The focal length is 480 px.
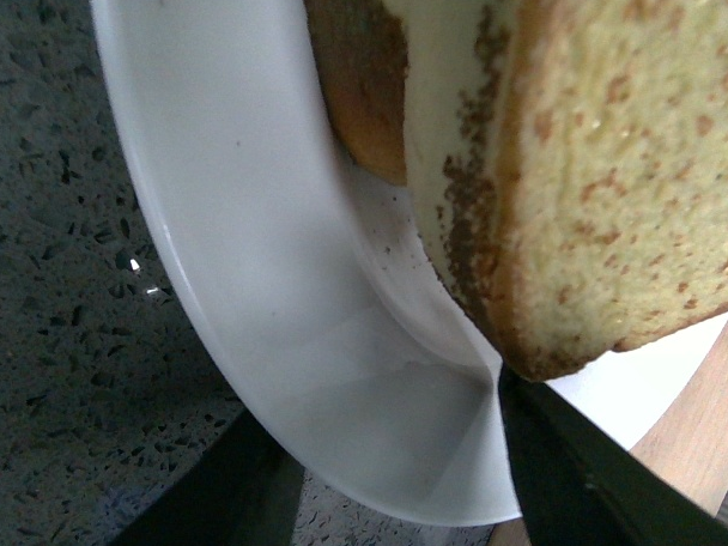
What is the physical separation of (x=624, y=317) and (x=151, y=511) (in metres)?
0.068

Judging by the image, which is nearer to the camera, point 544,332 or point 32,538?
point 544,332

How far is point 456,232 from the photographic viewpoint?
0.163 ft

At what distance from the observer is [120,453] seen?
0.277 feet

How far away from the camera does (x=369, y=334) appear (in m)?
0.075

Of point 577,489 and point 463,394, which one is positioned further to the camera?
point 463,394

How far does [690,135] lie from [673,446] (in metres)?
0.206

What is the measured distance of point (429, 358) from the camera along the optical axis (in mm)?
86

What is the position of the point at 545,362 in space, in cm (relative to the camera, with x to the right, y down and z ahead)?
(2.4, 1.2, 6.2)

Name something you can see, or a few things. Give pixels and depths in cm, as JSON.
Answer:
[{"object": "bread", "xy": [620, 167], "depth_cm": 4.7}]

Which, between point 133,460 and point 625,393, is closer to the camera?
point 133,460

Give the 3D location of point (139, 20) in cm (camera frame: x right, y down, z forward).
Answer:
(-2.2, -2.5, 4.7)

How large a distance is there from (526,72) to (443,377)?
0.205 feet

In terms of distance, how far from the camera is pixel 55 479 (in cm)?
7.9

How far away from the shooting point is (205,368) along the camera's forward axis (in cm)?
9.1

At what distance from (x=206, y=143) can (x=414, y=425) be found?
0.057 metres

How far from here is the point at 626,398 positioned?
0.130 metres

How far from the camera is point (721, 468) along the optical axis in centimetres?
25.9
